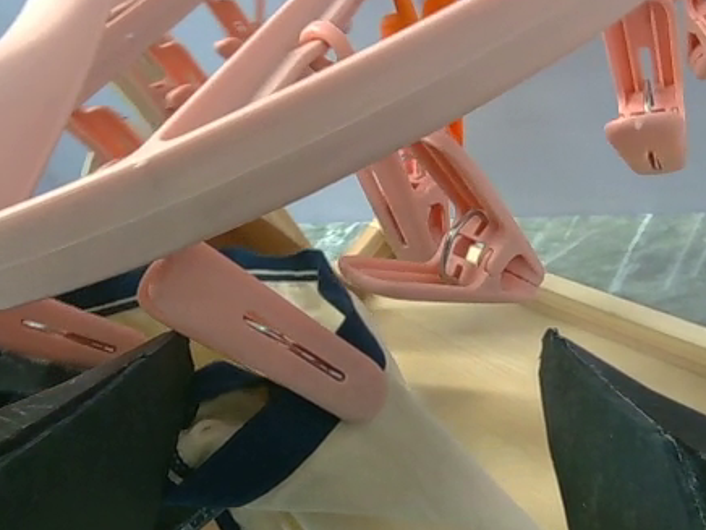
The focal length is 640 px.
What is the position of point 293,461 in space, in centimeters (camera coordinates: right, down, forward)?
(-1.4, 4.6, 15.0)

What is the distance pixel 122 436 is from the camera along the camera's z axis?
4.50 inches

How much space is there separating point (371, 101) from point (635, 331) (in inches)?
18.32

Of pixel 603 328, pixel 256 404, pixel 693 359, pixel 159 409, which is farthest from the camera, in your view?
pixel 603 328

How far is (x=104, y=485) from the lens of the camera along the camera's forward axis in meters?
0.11

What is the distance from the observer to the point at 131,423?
0.388 ft

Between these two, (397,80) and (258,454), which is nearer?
(397,80)

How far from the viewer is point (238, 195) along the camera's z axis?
9.9 centimetres

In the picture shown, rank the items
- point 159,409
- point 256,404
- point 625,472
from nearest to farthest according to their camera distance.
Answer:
point 625,472
point 159,409
point 256,404

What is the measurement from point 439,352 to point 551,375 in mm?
461

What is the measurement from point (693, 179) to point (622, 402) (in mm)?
533

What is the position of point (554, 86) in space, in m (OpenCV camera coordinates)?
(0.170, -0.150, 0.528)

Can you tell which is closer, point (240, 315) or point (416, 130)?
point (416, 130)

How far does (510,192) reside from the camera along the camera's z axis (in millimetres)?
639

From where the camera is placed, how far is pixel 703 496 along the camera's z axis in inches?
2.76

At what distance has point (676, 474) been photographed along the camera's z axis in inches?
3.05

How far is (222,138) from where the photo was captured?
0.313 feet

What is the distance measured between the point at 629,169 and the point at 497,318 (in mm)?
181

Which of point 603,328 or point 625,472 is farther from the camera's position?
point 603,328

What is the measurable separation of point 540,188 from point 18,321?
543mm

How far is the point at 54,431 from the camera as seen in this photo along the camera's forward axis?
92 mm

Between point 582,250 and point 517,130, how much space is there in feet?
0.43

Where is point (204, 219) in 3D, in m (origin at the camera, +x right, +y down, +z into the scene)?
(-0.023, -0.007, 0.101)
